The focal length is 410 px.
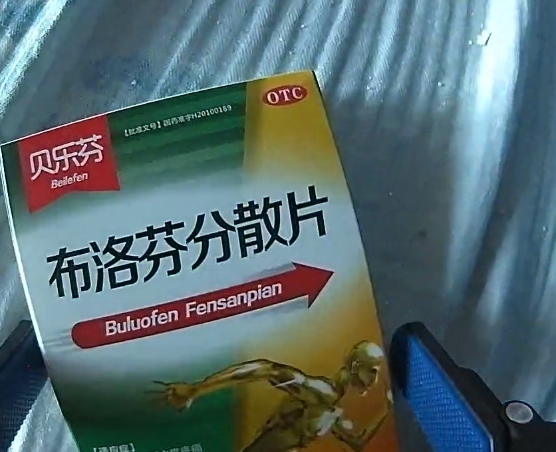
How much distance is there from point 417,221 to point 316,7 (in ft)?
0.280

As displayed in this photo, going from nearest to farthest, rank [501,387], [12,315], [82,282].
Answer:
1. [82,282]
2. [12,315]
3. [501,387]

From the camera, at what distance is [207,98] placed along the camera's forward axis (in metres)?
0.092

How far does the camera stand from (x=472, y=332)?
0.135 metres

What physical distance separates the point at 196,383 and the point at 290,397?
0.074ft

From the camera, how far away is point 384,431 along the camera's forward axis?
9.7 cm

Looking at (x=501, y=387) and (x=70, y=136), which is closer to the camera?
(x=70, y=136)

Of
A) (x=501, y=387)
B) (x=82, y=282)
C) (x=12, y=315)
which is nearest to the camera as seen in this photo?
(x=82, y=282)

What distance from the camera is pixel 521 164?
0.140 metres

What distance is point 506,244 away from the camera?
0.452 ft

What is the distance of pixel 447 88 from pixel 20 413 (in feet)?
0.577

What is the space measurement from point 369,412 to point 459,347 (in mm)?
57

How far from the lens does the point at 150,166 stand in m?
0.088

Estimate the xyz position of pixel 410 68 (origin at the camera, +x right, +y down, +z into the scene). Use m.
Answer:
(0.052, -0.059, 0.143)

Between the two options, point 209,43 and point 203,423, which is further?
point 209,43

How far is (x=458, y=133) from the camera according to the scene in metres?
0.139

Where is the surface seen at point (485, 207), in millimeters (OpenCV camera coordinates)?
(77, -6, 137)

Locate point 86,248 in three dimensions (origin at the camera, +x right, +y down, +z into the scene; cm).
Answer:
(-4.3, 0.5, 8.4)

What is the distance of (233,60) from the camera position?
131mm

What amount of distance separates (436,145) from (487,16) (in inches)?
2.90

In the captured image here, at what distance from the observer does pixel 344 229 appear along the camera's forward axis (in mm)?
98

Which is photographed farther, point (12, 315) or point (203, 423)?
point (12, 315)
